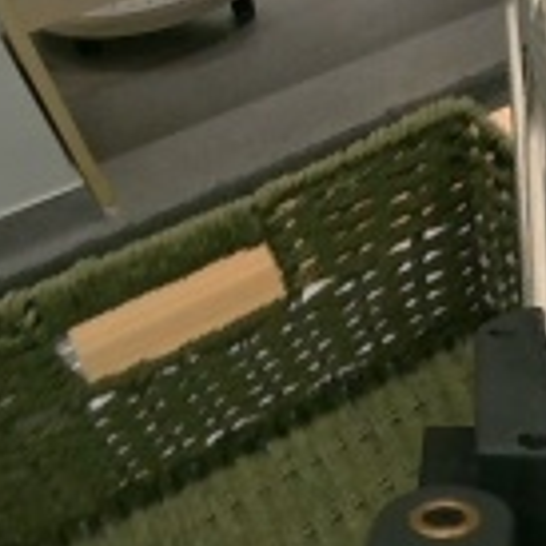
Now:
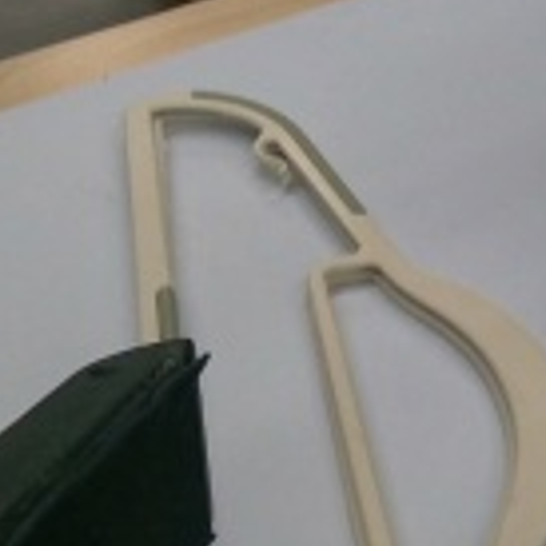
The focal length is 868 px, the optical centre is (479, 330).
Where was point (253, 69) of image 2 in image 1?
out of view
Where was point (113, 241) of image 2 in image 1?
out of view
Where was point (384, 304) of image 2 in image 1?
out of view
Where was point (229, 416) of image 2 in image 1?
out of view
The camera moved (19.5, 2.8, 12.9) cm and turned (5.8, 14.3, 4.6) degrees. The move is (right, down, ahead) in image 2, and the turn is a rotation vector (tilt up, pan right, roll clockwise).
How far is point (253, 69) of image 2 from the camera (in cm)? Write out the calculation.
In image 1: out of view, so can't triangulate
Depth ~ 44.1 cm
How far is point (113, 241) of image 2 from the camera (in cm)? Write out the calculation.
In image 1: out of view, so can't triangulate
Depth ~ 33.3 cm
